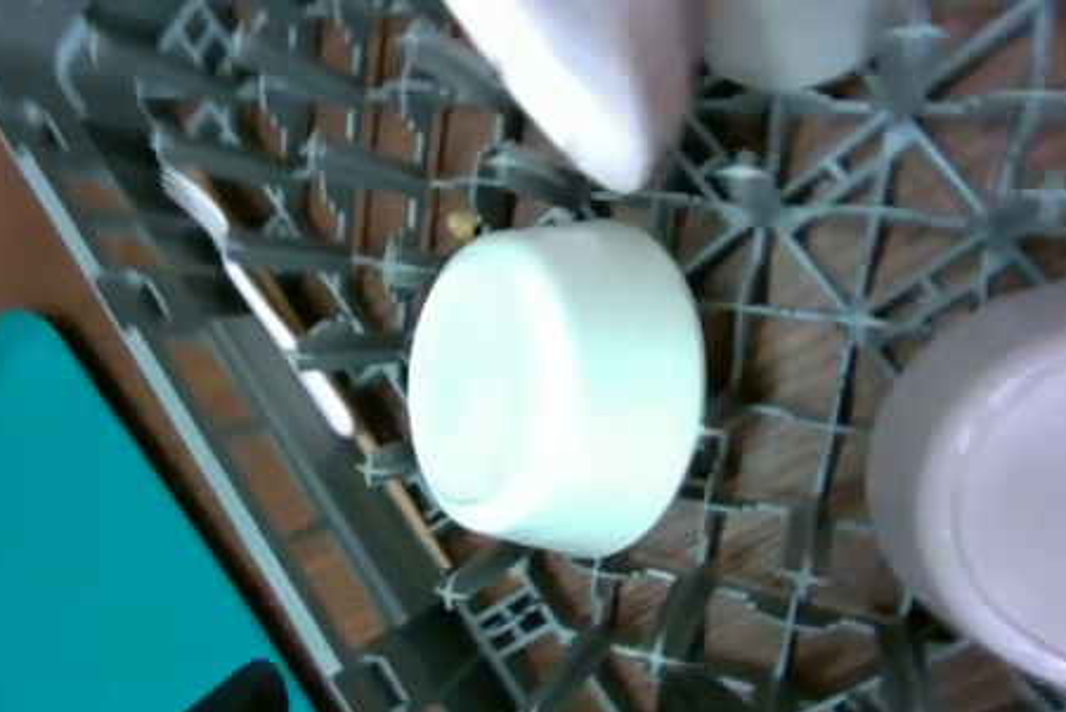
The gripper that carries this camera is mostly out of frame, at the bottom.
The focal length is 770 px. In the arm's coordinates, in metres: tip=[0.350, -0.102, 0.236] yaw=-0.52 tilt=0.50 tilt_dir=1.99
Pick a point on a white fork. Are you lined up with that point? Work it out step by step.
White fork: pixel (185, 190)
Spot straight below the gripper: (676, 474)
Gap right in the image: about -0.242 m
Gap up in the image: about 0.106 m
Image right, in the arm's axes = (cos(yaw), sin(yaw)) = (cos(-0.52), sin(-0.52)) = (0.868, -0.497)
Image up, in the arm's axes = (-sin(yaw), cos(yaw)) = (0.497, 0.868)
Move = gap right * image right + gap up * image up = -0.242 * (0.868, -0.497) + 0.106 * (0.497, 0.868) = (-0.157, 0.212) m
Goal = tip + move = (0.350, -0.102) + (-0.157, 0.212) = (0.193, 0.110) m
Distance to move = sqrt((-0.157)^2 + 0.212^2) = 0.264 m
Lined up (within 0.02 m)? 0.264 >= 0.02, so no
